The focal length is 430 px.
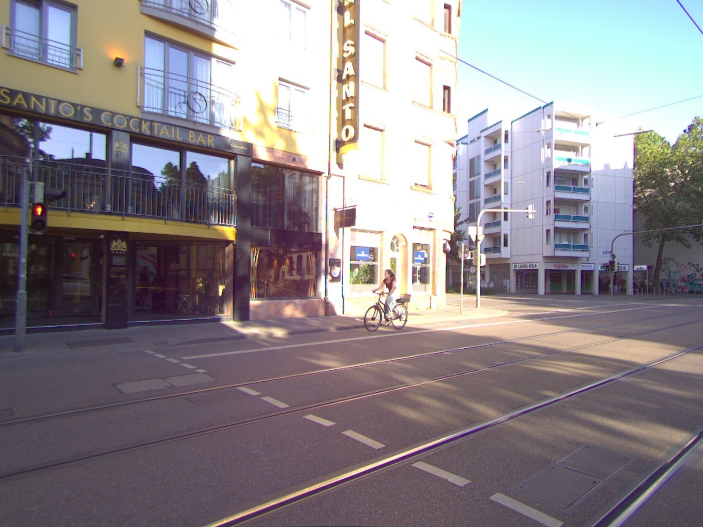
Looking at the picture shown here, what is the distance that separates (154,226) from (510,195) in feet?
144

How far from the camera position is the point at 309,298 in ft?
49.4

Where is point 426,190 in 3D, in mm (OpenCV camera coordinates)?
(3287, -3106, 19336)

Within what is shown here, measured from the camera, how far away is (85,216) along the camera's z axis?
998 cm

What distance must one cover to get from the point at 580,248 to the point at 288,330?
41.2m

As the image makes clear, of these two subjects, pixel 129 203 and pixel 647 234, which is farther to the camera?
pixel 647 234

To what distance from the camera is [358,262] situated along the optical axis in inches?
810

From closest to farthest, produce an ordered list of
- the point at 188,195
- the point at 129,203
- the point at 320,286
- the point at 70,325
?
1. the point at 70,325
2. the point at 129,203
3. the point at 188,195
4. the point at 320,286

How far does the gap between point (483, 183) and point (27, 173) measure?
47.9m

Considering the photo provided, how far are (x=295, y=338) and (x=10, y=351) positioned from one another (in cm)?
554

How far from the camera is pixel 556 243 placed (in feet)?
143

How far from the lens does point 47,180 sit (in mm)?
10225

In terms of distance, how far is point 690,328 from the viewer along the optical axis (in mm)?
12932

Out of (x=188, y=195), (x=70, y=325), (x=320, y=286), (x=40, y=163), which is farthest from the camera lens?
(x=320, y=286)

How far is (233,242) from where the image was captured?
43.6 feet

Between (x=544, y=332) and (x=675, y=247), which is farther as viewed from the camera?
(x=675, y=247)

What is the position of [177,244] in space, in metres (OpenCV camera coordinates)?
(-7.23, -0.75, 17.65)

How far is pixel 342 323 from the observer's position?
1279cm

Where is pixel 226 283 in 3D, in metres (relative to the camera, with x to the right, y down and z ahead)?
(-3.88, 0.58, 13.19)

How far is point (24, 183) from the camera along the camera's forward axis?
361 inches

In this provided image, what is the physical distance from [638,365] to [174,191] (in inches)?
457

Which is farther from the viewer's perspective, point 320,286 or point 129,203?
point 320,286

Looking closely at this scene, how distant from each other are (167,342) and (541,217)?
42.2 m
